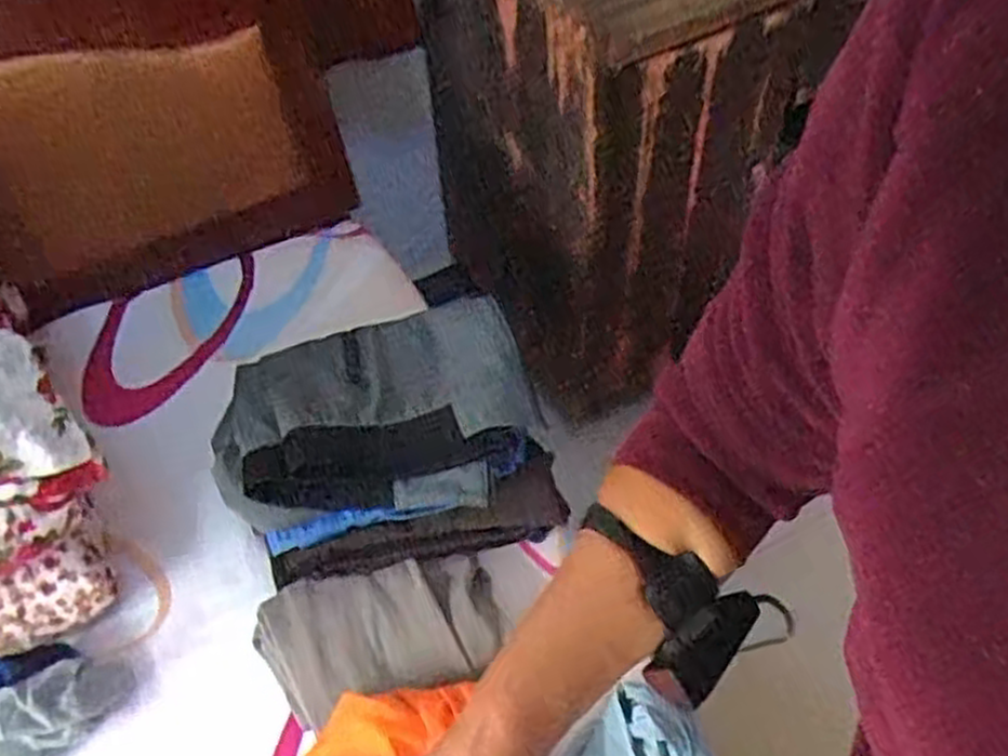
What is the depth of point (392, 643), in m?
0.794
